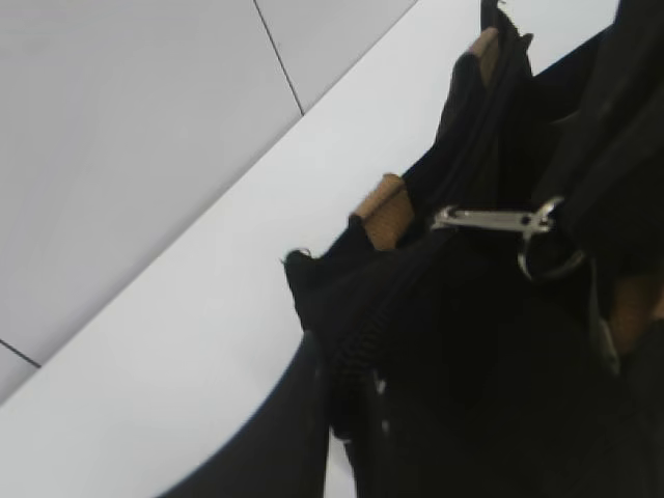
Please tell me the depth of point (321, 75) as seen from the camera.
About 592 millimetres.
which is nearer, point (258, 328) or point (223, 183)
Point (258, 328).
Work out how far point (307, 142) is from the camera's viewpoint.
About 491 millimetres.
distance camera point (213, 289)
About 391 millimetres.
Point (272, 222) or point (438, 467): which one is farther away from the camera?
Point (272, 222).
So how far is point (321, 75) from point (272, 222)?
About 240 millimetres.
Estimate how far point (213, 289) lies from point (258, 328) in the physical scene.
About 58 millimetres.
